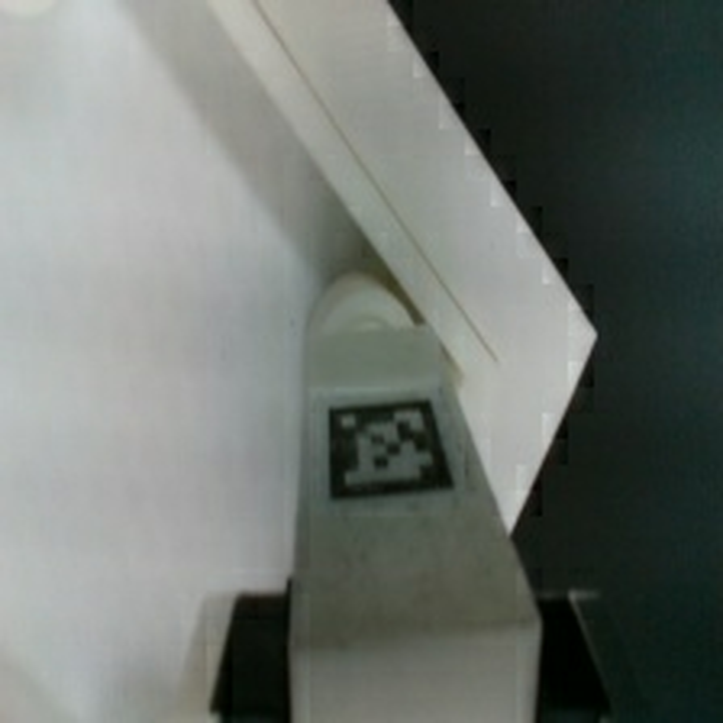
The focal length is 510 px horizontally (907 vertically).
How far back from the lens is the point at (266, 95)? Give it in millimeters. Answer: 144mm
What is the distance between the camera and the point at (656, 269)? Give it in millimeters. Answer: 170mm
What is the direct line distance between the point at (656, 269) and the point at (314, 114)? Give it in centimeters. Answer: 12.0cm
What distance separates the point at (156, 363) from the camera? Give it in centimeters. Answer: 14.8cm
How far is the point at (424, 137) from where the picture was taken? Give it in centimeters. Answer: 12.7cm
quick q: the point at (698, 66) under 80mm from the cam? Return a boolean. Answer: False
